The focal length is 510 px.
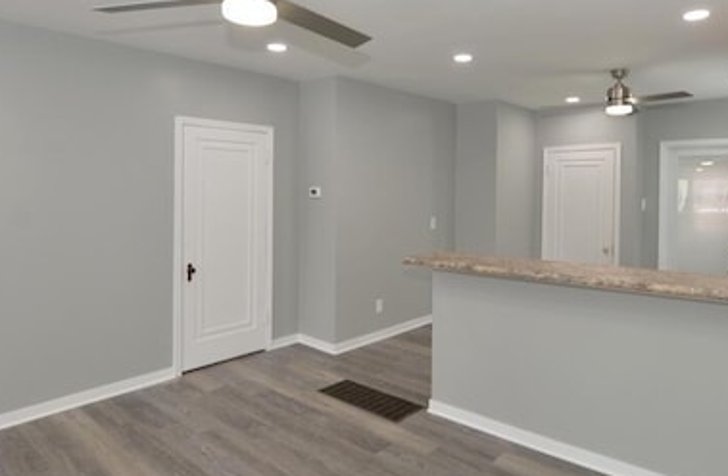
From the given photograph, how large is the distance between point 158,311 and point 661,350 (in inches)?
140

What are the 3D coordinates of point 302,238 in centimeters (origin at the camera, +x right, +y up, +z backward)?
(-60, 1, -518)

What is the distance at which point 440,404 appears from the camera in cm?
361

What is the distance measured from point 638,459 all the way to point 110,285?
365 cm

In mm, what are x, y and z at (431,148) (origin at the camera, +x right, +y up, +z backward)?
(794, 1061, -5864)

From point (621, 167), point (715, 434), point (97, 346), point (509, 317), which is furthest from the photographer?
point (621, 167)

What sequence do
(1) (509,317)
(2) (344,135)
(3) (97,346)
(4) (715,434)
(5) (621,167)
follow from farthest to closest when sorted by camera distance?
(5) (621,167)
(2) (344,135)
(3) (97,346)
(1) (509,317)
(4) (715,434)

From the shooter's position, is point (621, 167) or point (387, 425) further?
point (621, 167)

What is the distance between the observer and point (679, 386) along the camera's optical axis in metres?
2.61

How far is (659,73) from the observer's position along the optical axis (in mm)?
4320

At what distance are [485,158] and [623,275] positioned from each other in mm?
3435

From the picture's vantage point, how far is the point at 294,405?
3.79 meters

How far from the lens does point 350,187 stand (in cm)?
496

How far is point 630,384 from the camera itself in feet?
9.09

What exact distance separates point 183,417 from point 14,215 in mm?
1741

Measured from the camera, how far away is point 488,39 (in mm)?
3508

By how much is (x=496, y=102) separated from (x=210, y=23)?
11.8ft

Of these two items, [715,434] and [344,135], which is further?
[344,135]

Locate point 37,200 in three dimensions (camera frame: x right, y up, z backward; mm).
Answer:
(-2199, 271, -3552)

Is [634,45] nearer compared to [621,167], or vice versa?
[634,45]

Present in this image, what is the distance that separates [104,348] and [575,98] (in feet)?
17.1

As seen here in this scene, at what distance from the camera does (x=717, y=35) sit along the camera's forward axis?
327cm

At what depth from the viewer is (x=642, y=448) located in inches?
109
